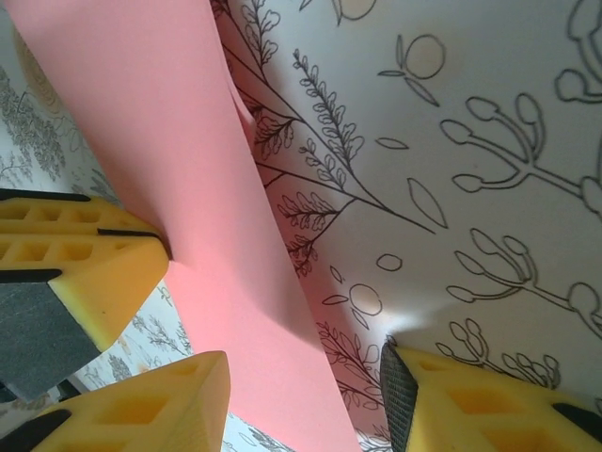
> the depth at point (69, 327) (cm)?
11.7 cm
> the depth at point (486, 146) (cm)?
6.0 cm
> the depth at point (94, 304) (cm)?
11.7 cm
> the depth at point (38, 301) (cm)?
10.9 cm
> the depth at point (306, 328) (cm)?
10.8 cm
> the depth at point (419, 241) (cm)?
7.5 cm
